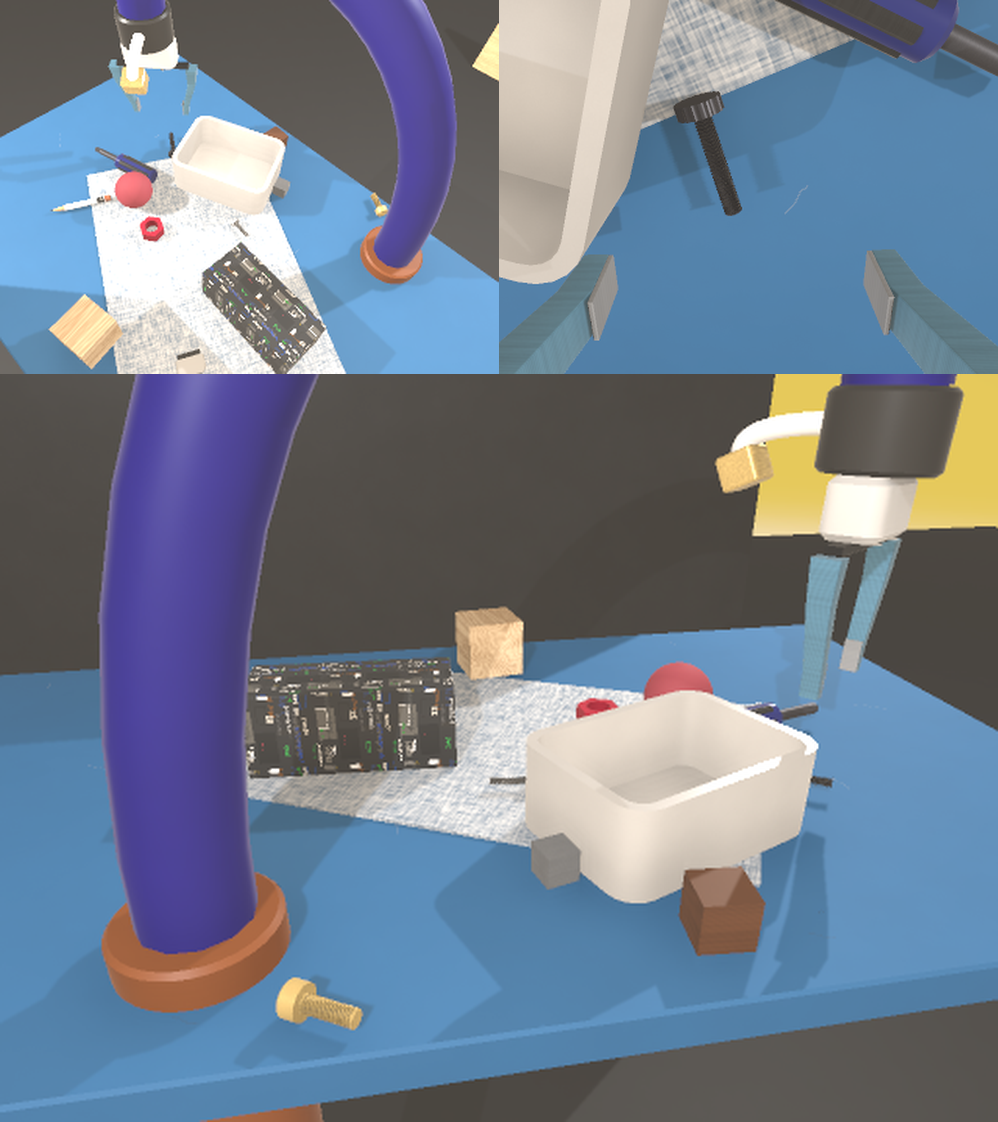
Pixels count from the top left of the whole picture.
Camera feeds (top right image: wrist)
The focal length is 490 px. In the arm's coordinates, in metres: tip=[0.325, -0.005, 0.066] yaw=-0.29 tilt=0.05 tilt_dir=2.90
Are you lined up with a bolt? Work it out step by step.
Bolt: at (703, 115)
Spot straight below the gripper: (748, 165)
Offset right in the picture ≈ -0.017 m
Offset up in the picture ≈ 0.028 m
Picture right, in the arm's axes = (cos(yaw), sin(yaw)) = (cos(-0.29), sin(-0.29)) = (0.958, -0.286)
Picture up, in the arm's axes = (-sin(yaw), cos(yaw)) = (0.286, 0.958)
Move = offset right × picture right + offset up × picture up = -0.017 × (0.958, -0.286) + 0.028 × (0.286, 0.958) = (-0.008, 0.032) m
New position = tip + move = (0.325, -0.005) + (-0.008, 0.032) = (0.317, 0.027) m
Distance to move = √((-0.008)² + 0.032²) = 0.033 m
Lined up (within 0.02 m)? 0.033 ≥ 0.02, so no
